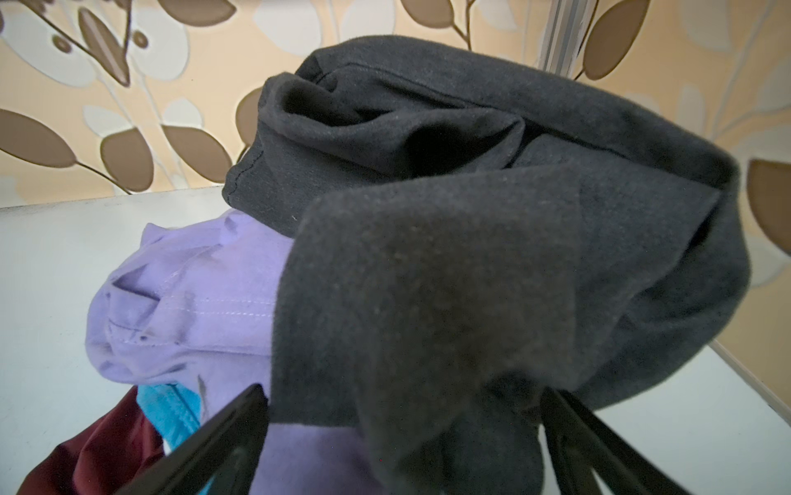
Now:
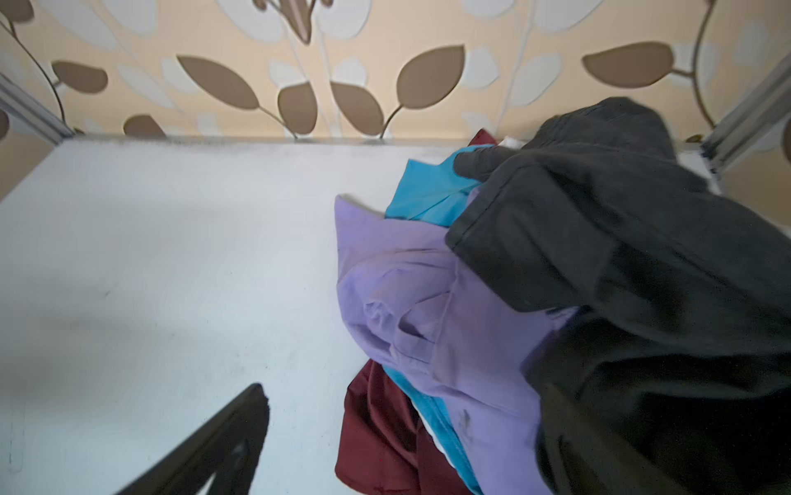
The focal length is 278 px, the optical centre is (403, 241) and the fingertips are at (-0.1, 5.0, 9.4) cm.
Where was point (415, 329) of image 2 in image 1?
[147, 289]
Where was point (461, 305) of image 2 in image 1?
[223, 249]
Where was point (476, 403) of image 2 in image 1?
[213, 356]
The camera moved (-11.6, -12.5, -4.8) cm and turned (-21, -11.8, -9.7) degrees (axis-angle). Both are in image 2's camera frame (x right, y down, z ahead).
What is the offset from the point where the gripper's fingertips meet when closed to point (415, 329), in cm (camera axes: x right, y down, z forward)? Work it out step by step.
Same point in image 1: (147, 289)
Lens distortion: small
Without the rotation = (147, 289) rotated by (21, 11.8, 9.7) degrees = (236, 152)
Shift in x = 236 - 415 = -179 px
Pixels from centre = 236 - 403 = -167 px
Depth = (focal length × move right - pixels from centre × move ahead) / shift = (278 × (-11.6) - (-167) × (-4.8)) / (-179) = (-3224.8 - 801.6) / (-179) = -4026.4 / (-179) = 22.5 cm
Right of the camera ≈ 1.0 cm
Down from the camera ≈ 6.7 cm
From the fingertips = (right, down, depth) - fingertips = (1.0, 6.7, 22.5) - (-0.1, 5.0, 9.4) = (1.1, 1.7, 13.1) cm
Is that point where the fingertips would close? no
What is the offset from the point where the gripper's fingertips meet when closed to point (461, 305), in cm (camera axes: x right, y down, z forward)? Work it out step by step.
Same point in image 1: (223, 249)
Lens distortion: small
Without the rotation = (223, 249) rotated by (21, 11.8, 9.7) degrees = (296, 122)
Shift in y = 122 - 305 = -183 px
Pixels from centre = 122 - 241 = -119 px
Depth = (focal length × move down - pixels from centre × move ahead) / shift = (278 × (-12.5) - (-119) × (-4.8)) / (-183) = (-3475 - 571.2) / (-183) = -4046.2 / (-183) = 22.1 cm
Right of the camera ≈ 4.6 cm
Down from the camera ≈ 4.8 cm
From the fingertips = (right, down, depth) - fingertips = (4.6, 4.8, 22.1) - (-0.1, 5.0, 9.4) = (4.7, -0.2, 12.7) cm
Is that point where the fingertips would close? no
